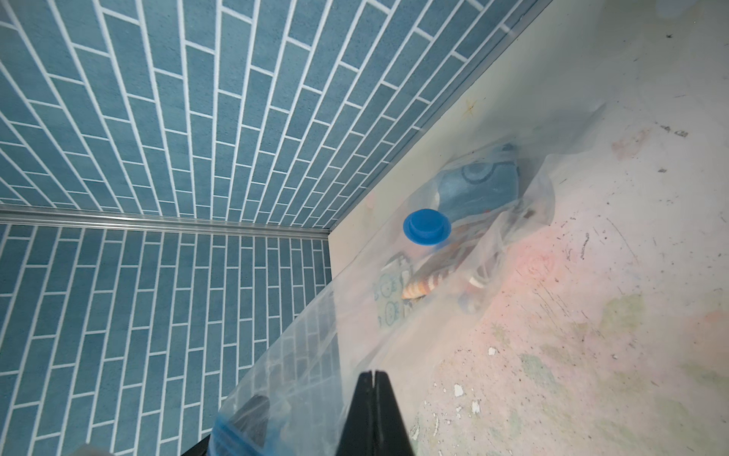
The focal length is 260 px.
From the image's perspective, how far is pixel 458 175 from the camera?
0.406 metres

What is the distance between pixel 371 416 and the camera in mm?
72

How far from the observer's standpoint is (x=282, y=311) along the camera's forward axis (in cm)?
84.3

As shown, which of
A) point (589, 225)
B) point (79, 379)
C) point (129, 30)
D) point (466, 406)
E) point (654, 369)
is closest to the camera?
point (654, 369)

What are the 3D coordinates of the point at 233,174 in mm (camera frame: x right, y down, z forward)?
(-328, -139, 620)

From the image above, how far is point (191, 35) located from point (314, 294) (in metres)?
0.725

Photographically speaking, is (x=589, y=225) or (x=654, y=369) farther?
(x=589, y=225)

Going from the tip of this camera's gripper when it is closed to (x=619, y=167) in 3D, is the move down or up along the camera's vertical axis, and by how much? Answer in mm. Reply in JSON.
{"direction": "up", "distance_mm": 121}

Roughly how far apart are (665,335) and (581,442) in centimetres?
14.5

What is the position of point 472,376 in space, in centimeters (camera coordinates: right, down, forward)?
(16.8, 21.1, 41.3)

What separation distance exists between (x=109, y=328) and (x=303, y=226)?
1.849ft

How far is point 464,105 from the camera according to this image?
457 millimetres

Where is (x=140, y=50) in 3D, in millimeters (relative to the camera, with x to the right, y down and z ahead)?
(-311, -236, 349)

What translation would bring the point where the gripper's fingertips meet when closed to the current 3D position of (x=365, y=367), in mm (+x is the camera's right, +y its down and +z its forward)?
(-4, 75, 169)

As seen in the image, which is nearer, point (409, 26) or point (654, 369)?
point (654, 369)

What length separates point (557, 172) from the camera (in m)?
0.327

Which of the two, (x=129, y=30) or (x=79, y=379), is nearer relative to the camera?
(x=129, y=30)

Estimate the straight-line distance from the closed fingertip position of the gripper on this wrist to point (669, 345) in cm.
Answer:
31.9

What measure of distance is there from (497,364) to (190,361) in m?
0.746

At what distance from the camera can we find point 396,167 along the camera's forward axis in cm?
61.8

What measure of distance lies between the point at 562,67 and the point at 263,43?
40.6 cm

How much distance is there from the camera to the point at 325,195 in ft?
2.543

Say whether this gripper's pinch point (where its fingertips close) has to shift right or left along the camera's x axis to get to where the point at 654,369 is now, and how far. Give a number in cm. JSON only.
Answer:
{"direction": "right", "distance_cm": 27.5}

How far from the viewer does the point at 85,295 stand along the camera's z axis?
0.625m

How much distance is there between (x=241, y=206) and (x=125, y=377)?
18.57 inches

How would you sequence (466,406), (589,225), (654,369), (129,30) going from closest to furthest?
(654,369)
(589,225)
(129,30)
(466,406)

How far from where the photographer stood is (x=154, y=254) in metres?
0.723
